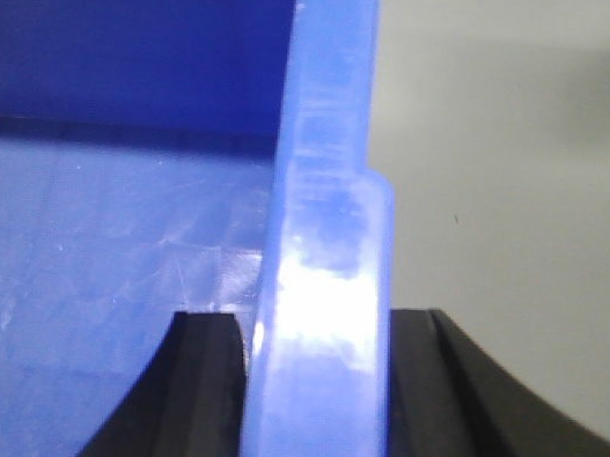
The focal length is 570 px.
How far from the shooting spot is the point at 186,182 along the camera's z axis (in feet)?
0.943

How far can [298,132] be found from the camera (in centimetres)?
10.7

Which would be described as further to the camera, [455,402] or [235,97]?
[235,97]

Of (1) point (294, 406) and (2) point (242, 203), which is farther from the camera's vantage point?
(2) point (242, 203)

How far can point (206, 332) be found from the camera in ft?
0.328

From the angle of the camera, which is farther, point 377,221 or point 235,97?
point 235,97

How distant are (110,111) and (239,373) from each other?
0.219 meters

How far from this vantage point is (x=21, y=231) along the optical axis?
28.2 cm

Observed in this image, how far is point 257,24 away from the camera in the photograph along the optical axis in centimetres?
21.6

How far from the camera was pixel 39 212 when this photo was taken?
0.935 ft

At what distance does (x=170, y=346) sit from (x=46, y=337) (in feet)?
0.642

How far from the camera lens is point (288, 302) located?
3.60 inches

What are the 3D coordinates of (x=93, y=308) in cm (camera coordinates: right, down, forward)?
(-9.8, 3.7, 26.8)

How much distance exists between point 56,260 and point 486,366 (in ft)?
0.776

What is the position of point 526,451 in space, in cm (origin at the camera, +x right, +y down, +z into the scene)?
(2.5, 2.6, 6.8)

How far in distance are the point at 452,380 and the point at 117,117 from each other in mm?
240

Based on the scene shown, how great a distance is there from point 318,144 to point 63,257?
210mm

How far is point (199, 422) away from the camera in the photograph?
81 millimetres

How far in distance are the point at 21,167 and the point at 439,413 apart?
0.273m

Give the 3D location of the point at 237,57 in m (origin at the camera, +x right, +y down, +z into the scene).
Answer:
(-0.028, -0.071, 0.232)

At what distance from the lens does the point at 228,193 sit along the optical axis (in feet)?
0.939
